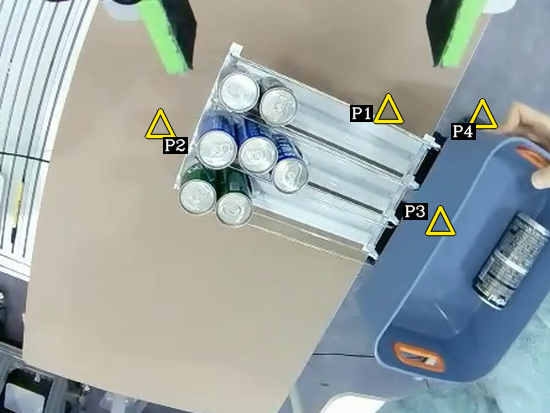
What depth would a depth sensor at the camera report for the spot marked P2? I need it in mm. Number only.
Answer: 681
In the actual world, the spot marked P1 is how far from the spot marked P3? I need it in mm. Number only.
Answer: 291
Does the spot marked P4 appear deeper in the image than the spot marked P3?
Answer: yes
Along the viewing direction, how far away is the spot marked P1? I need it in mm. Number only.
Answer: 712
